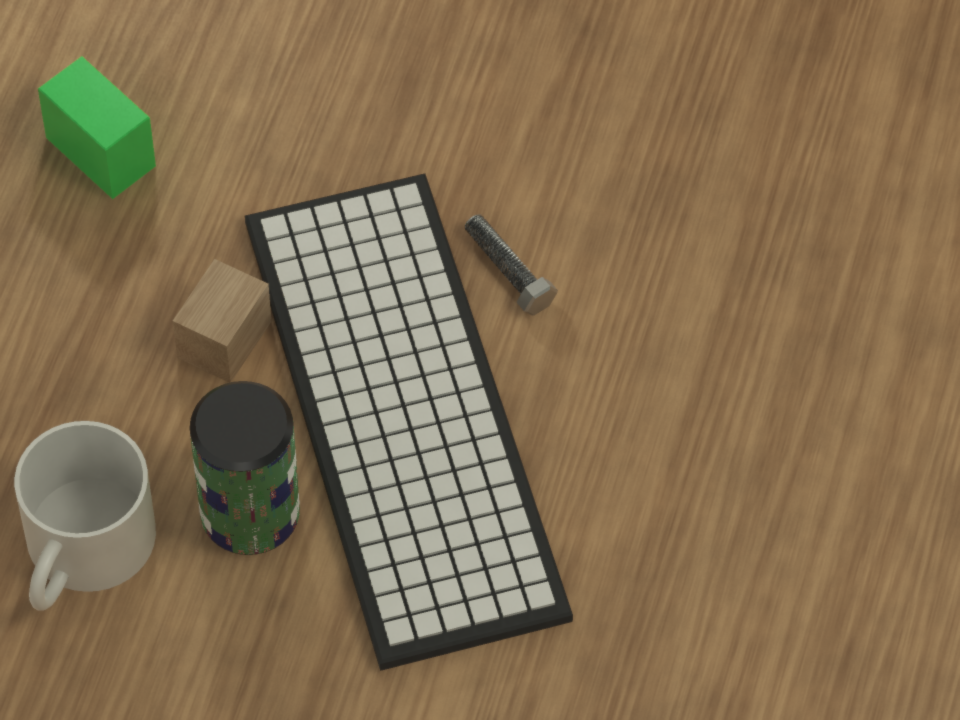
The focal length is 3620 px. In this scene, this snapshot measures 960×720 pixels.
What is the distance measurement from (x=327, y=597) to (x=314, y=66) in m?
0.425

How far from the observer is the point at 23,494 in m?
2.349

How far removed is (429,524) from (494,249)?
0.717ft

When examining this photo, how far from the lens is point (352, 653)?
2.349 metres

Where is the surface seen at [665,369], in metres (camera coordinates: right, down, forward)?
(0.126, 0.006, 2.460)

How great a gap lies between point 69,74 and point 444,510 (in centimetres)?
41.4

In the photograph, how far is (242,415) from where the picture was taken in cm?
229.9

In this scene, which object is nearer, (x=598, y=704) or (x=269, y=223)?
(x=598, y=704)

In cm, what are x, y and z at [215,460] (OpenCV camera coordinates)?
(-16.7, 6.3, 228.4)

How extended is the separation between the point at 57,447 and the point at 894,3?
705 mm

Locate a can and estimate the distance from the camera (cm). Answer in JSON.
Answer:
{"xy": [245, 467], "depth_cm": 228.2}

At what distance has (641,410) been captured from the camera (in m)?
2.444

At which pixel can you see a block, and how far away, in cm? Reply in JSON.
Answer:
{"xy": [222, 320], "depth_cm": 242.0}

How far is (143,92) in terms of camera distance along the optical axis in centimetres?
257.4

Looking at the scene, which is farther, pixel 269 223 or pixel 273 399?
pixel 269 223

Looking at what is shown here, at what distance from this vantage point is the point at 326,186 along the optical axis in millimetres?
2534

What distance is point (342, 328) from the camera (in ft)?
8.055

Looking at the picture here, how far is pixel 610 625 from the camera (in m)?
2.361
